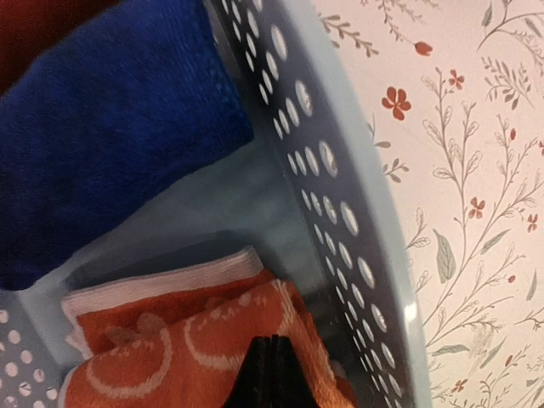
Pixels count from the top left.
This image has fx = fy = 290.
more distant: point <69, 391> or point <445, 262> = Point <445, 262>.
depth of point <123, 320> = 0.127 meters.
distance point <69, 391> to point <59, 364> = 0.077 meters.
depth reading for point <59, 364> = 0.144 meters.
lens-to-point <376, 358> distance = 0.094 meters.
